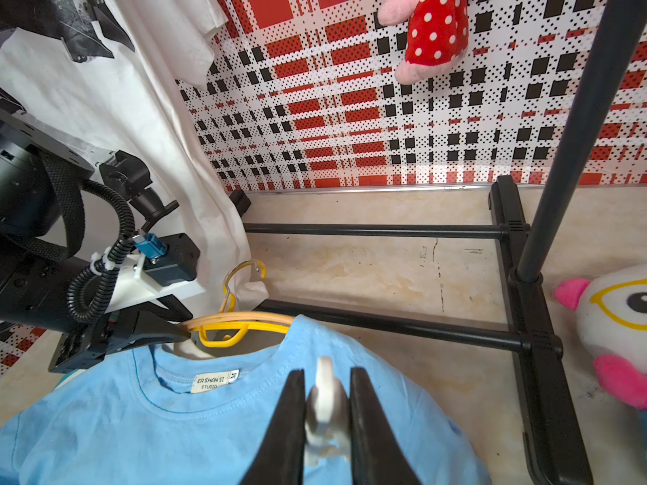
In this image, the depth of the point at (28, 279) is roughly 19.7 cm.
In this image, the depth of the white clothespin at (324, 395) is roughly 8.0 cm.
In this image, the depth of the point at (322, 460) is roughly 6.3 cm.
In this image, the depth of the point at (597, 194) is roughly 42.4 cm.
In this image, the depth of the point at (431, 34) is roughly 31.3 cm.
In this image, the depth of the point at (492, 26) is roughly 37.4 cm.
